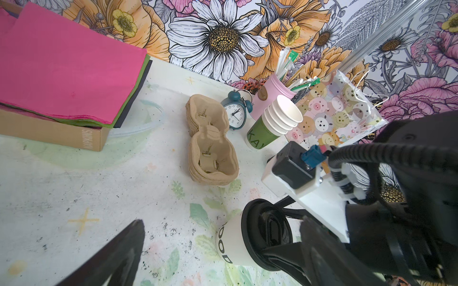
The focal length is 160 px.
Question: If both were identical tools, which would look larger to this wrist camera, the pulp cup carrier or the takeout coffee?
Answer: the takeout coffee

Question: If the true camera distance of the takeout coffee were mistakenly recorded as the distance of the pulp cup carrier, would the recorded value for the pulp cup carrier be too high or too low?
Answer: too low

